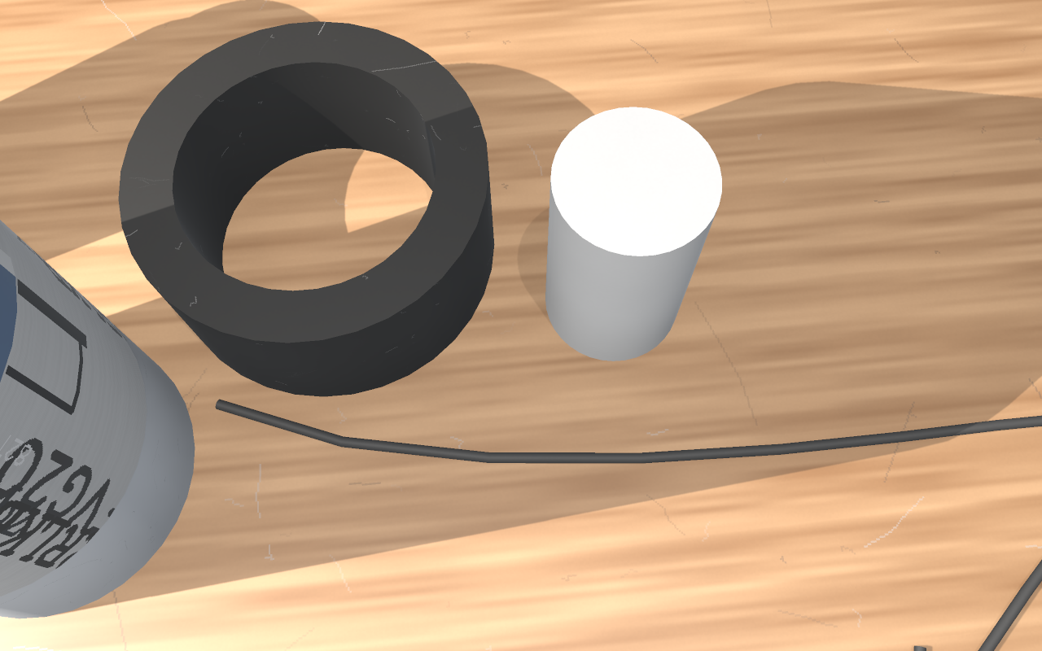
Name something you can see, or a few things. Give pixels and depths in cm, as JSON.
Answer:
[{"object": "cylinder", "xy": [626, 229], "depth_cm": 23.4}]

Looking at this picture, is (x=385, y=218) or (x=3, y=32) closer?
(x=385, y=218)

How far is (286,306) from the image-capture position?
25.8 centimetres

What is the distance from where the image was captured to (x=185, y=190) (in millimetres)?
283

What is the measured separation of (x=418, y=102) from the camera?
11.11 inches

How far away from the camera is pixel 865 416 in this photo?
29.5 cm

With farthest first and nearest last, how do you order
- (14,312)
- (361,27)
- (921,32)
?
(921,32), (361,27), (14,312)

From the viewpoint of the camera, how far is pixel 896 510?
28.4cm

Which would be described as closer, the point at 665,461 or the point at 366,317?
the point at 366,317

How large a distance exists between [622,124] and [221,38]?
0.18m

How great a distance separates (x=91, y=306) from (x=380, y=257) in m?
0.10

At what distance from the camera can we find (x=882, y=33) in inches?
13.75

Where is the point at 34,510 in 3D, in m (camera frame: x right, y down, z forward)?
(-0.110, 0.042, 0.213)

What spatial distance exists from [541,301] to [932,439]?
129 millimetres

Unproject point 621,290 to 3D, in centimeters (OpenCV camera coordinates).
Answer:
(2.7, -0.9, 25.1)

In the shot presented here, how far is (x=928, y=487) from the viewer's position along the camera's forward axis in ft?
0.94

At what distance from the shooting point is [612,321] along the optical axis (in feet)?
0.89
